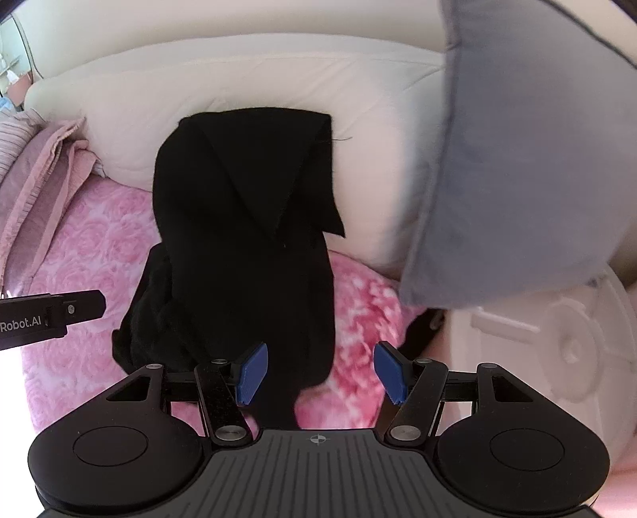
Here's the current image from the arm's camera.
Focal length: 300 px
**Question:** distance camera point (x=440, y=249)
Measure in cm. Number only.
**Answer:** 31.4

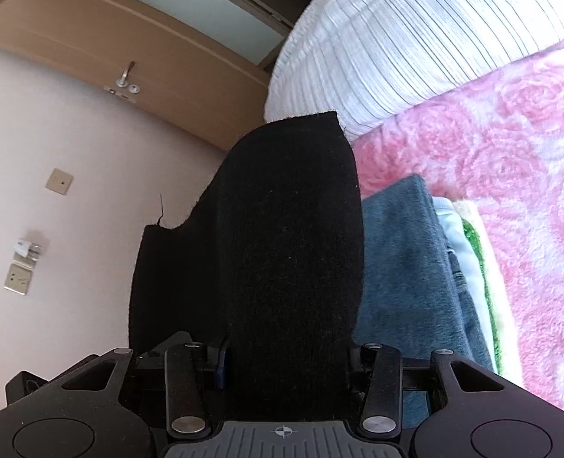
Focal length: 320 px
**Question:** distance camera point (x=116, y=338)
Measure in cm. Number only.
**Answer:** 92.3

